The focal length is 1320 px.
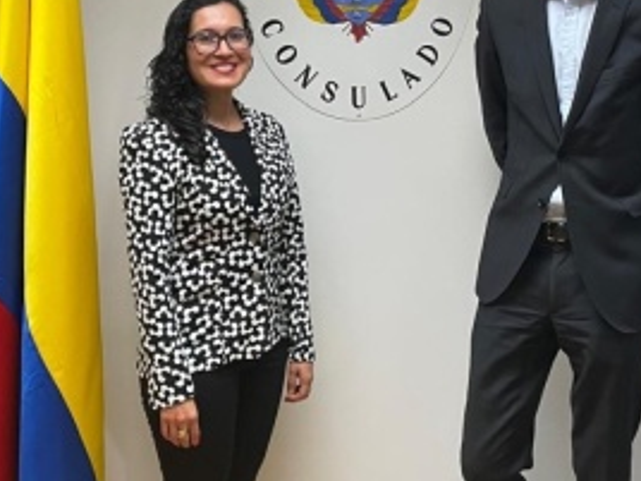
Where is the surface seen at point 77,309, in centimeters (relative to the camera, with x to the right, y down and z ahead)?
(-46, 13, 253)

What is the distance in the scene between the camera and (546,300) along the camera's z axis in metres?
2.51

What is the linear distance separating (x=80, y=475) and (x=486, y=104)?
3.55ft

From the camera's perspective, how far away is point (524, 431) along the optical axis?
259cm

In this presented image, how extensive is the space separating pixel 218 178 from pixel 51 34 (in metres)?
0.41

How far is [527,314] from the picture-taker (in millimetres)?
2538

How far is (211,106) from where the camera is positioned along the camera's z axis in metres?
2.56

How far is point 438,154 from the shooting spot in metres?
2.86

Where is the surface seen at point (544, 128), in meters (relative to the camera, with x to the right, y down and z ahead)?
(0.43, -0.21, 2.49)

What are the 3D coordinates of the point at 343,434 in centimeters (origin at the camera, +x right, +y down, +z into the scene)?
(5, 43, 289)

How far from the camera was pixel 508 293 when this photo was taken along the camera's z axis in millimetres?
2560

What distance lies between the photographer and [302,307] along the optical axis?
266cm

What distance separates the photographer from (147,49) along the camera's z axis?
2854 millimetres

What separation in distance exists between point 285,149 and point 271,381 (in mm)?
463

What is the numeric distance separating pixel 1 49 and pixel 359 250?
2.81 ft

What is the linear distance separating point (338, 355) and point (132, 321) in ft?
1.47

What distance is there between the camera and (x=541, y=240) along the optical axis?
2.52 meters

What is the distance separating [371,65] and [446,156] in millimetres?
253
